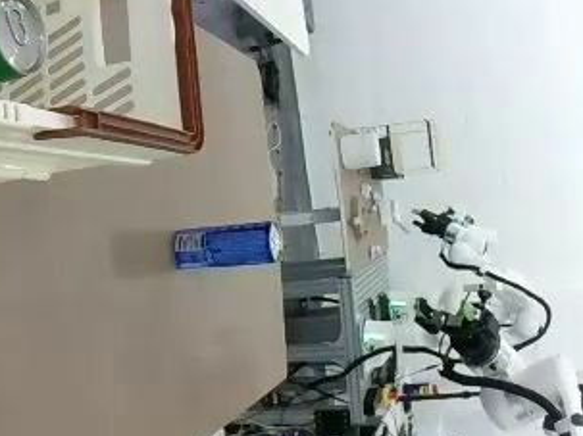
**Question:** depth from camera for point [168, 315]
(1) 169 cm
(2) 83 cm
**Answer:** 2

**Question:** depth from camera for point [110, 41]
(1) 12 cm
(2) 76 cm
(3) 23 cm
(4) 42 cm
**Answer:** 2

**Question:** depth from camera for point [143, 377]
(1) 36 cm
(2) 17 cm
(3) 160 cm
(4) 76 cm
**Answer:** 4

**Question:** depth from camera for point [33, 37]
(1) 40 cm
(2) 83 cm
**Answer:** 1

**Question:** depth from camera for point [135, 323]
(1) 8 cm
(2) 16 cm
(3) 75 cm
(4) 35 cm
**Answer:** 3

